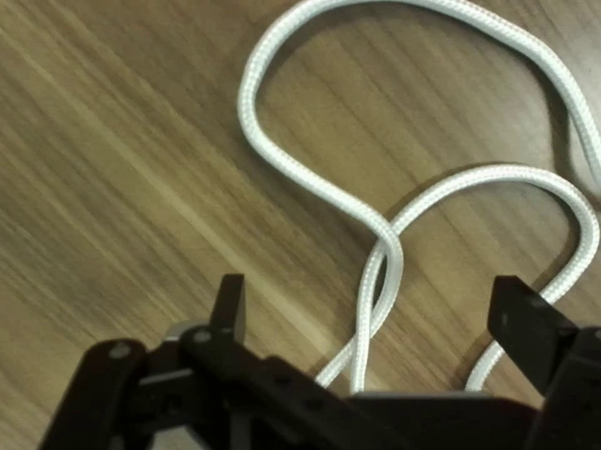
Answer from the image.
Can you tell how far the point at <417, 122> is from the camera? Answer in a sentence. The depth is 17.1 cm.
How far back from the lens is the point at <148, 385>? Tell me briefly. 10.6 cm.
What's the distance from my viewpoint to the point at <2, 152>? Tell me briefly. 16.8 cm or so.
